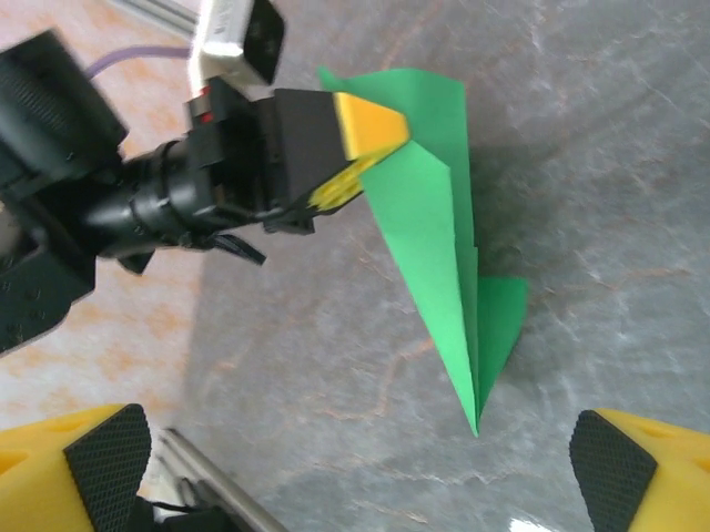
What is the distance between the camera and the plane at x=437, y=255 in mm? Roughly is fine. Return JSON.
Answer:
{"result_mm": 215}
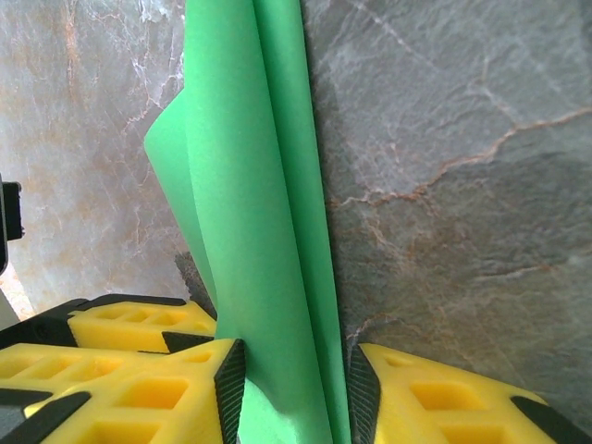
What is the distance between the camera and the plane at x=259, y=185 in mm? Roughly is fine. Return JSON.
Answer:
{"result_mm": 77}
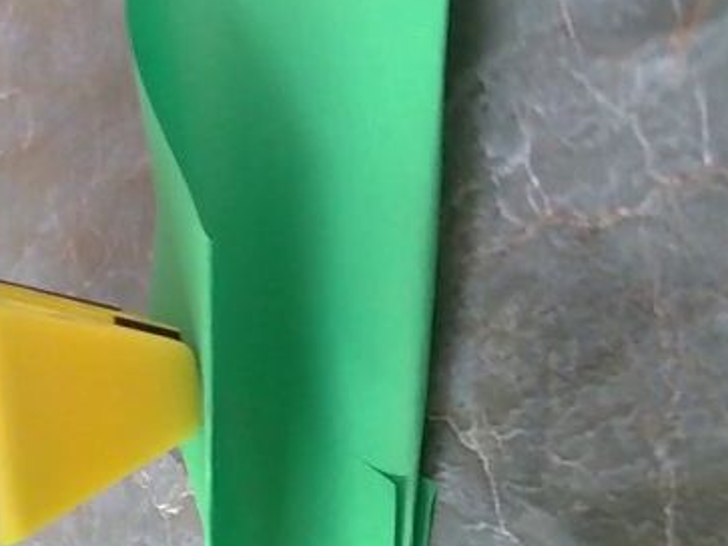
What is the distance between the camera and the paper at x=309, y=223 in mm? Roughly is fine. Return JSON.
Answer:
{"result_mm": 129}
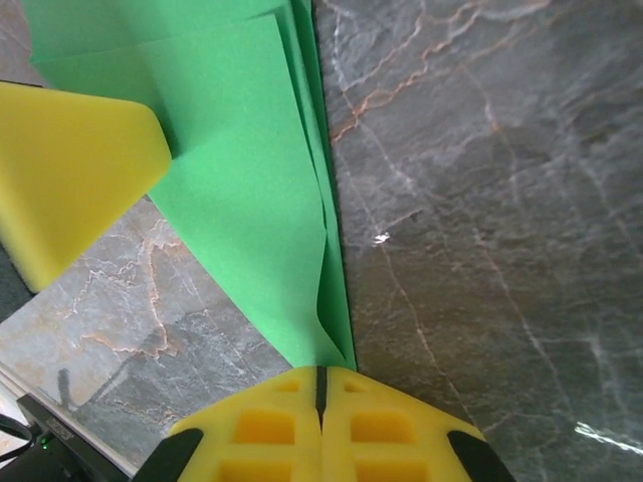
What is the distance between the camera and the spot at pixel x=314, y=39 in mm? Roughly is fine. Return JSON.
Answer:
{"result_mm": 60}
